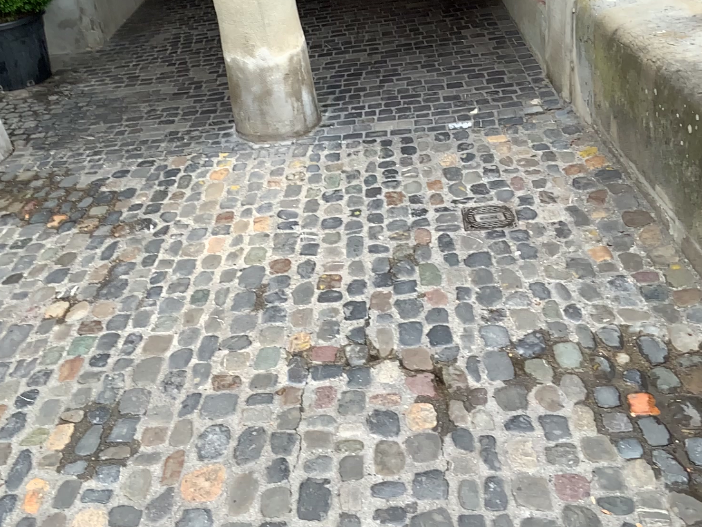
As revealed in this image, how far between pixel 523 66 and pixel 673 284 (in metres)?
2.11

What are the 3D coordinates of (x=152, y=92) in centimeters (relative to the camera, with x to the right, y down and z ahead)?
(-124, -108, 471)

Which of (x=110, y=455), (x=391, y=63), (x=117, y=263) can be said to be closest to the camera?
(x=110, y=455)

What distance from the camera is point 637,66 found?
2.81m

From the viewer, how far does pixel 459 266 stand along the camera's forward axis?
2.74 metres

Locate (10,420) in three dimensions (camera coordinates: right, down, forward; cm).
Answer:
(-103, 47, 228)

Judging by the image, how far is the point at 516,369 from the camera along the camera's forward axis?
7.41ft

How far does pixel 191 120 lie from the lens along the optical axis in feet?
13.8

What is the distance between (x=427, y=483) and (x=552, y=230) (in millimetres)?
1275

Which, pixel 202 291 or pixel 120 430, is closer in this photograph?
pixel 120 430

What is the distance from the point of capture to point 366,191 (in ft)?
10.8

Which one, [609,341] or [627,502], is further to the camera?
[609,341]

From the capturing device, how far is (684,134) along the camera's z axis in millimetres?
2484

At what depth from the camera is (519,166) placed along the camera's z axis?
3.31 meters

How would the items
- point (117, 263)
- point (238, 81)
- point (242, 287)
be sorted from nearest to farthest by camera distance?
point (242, 287)
point (117, 263)
point (238, 81)

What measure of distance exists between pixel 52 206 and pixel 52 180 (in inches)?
11.8

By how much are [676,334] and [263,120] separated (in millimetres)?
2245

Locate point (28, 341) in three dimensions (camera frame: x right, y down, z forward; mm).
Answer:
(-1130, 273, 2626)

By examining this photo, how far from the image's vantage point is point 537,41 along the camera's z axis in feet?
14.0

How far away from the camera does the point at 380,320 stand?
2532 millimetres

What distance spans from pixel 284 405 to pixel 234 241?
40.2 inches

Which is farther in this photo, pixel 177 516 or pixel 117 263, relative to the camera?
pixel 117 263

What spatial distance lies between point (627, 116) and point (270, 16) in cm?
166
